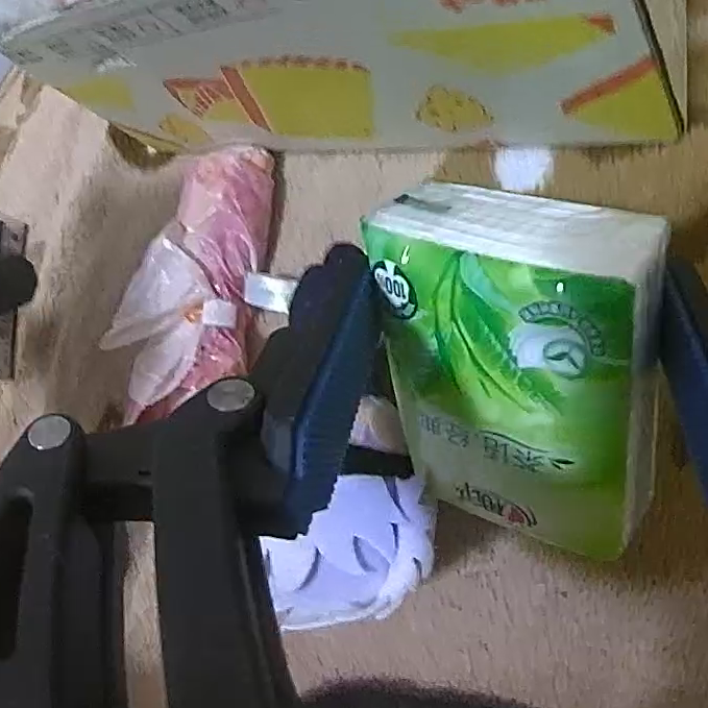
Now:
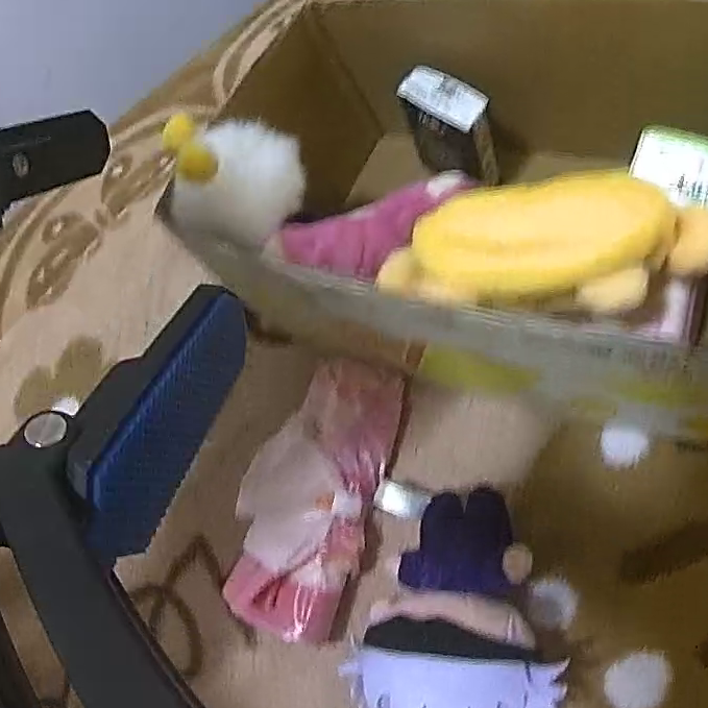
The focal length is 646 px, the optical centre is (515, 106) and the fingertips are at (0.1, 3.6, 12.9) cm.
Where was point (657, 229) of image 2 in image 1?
out of view
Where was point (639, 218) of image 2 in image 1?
out of view
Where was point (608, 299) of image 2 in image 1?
out of view
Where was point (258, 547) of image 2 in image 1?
[138, 385]
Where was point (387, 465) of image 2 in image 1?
[262, 258]
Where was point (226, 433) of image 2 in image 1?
[124, 277]
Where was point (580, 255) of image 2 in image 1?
out of view
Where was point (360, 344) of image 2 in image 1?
[213, 123]
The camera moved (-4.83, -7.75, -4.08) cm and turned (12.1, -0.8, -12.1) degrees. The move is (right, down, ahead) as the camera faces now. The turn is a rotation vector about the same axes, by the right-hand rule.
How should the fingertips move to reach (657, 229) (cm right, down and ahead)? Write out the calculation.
Match in image 1: out of view, so can't triangulate
Depth by eye: about 18.8 cm
Right of the camera: about 4.3 cm
Down from the camera: about 3.7 cm
From the fingertips = (right, down, depth) - fingertips = (4.3, 3.7, 18.8) - (0.1, 3.6, 12.9) = (4.2, 0.1, 5.9) cm
Is that point where the fingertips would close? no
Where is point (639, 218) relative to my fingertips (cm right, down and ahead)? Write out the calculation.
Match in image 1: out of view, so can't triangulate
Depth by eye: about 18.6 cm
Right of the camera = (x - centre x) * depth / focal length = (639 - 515) * 18.6 / 646 = 3.6 cm
Down from the camera = (y - centre y) * depth / focal length = (218 - 106) * 18.6 / 646 = 3.2 cm
From the fingertips = (right, down, depth) - fingertips = (3.6, 3.2, 18.6) - (0.1, 3.6, 12.9) = (3.5, -0.4, 5.7) cm
Is that point where the fingertips would close? no
